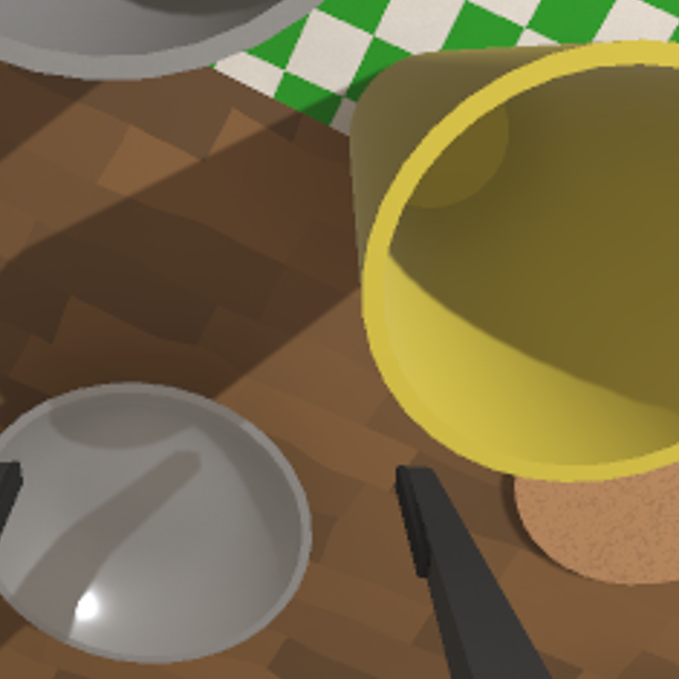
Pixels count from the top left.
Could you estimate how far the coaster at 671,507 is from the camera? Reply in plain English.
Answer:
Approximately 0.262m.
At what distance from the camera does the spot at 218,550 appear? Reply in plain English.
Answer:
The depth is 0.254m.
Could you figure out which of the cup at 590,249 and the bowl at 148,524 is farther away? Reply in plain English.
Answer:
the bowl
